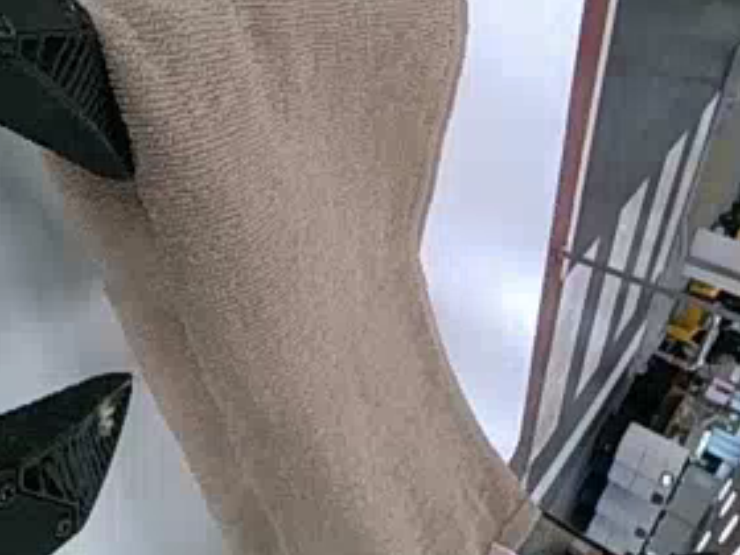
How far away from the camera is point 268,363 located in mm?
222

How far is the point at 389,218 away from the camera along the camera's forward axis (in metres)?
0.271

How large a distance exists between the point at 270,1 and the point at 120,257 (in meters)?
0.099

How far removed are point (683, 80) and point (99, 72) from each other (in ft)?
16.110

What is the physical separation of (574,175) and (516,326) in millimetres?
2779

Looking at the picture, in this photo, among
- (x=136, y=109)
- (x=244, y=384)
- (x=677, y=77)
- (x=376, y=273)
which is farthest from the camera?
(x=677, y=77)

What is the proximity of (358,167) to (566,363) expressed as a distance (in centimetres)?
470.3

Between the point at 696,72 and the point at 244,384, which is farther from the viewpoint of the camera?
the point at 696,72

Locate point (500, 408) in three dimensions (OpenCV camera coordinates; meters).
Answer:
(0.146, 0.147, 0.653)

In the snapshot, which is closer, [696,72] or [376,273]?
[376,273]

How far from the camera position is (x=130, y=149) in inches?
6.26

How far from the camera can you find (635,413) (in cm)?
823.6

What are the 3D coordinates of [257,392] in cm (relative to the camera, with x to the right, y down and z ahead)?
(-4.4, 4.5, 22.5)

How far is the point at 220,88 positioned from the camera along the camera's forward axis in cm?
16.9

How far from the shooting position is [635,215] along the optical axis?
4.581 m

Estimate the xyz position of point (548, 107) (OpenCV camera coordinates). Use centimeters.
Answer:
(13.6, -13.1, 44.2)

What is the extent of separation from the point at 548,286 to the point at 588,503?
593.3 centimetres

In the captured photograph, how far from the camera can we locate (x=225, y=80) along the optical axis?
0.170 metres

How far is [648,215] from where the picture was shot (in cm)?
498.5

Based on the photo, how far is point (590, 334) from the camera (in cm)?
489.9

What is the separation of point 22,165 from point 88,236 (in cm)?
3.0

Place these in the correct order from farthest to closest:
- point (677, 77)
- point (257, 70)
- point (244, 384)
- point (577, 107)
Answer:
1. point (677, 77)
2. point (577, 107)
3. point (244, 384)
4. point (257, 70)

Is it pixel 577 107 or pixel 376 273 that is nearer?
pixel 376 273
